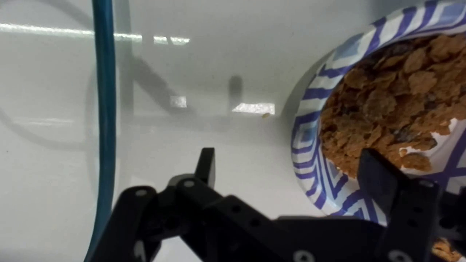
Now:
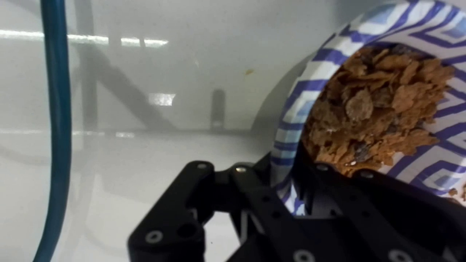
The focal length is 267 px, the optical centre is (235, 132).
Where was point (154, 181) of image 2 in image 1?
hidden
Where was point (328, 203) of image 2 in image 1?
on the gripper
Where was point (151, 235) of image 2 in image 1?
on the gripper
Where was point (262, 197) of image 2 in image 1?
on the gripper
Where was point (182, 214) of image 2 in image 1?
on the gripper
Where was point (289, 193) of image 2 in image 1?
on the gripper
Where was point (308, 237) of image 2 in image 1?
on the gripper
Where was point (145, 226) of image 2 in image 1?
on the gripper
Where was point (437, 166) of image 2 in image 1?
hidden
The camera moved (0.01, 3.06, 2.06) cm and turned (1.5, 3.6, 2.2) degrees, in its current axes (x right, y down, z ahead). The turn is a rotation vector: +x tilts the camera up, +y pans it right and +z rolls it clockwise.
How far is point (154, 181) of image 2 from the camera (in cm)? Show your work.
In image 1: hidden, so can't triangulate
Depth by eye ≈ 19.3 cm
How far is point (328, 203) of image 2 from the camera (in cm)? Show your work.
In image 1: it moves with the camera, so can't triangulate
Depth by eye ≈ 10.5 cm
